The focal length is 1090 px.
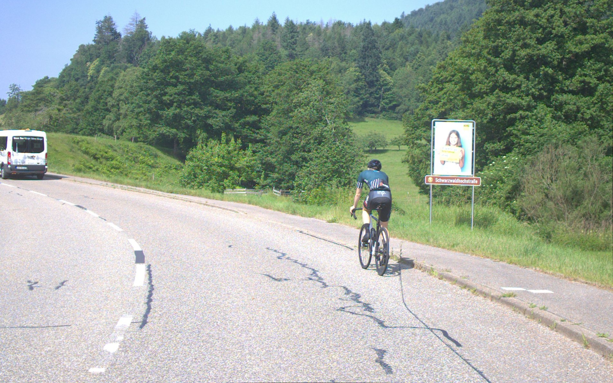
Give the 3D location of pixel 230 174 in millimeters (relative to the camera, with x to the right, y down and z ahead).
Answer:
(-5029, -906, 73851)

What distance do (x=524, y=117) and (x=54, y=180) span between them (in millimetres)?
36642

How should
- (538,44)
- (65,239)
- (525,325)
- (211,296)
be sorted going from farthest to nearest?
(538,44) > (65,239) > (211,296) > (525,325)

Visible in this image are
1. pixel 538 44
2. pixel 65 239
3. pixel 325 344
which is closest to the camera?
pixel 325 344

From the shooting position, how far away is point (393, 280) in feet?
50.2

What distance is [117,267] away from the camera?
17105 millimetres

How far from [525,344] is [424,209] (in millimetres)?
19160

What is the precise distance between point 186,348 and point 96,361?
0.91 m

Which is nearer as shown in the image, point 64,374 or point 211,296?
point 64,374

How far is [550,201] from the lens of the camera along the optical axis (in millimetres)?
63041

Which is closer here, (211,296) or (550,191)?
(211,296)

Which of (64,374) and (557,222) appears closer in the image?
(64,374)

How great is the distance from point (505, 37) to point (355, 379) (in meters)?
70.5

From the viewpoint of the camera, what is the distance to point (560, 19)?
77651 millimetres

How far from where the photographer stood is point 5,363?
8823 millimetres

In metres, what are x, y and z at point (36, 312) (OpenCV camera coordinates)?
(-2.94, 1.36, 12.02)

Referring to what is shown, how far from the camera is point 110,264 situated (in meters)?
17.7

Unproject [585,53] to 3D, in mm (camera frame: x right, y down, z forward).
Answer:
(18777, -8923, 73123)

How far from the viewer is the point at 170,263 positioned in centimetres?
1775

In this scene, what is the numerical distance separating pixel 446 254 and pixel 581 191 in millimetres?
48043

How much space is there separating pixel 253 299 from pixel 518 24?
67.8 meters

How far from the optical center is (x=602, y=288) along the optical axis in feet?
43.9

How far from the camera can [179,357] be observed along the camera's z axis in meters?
9.07
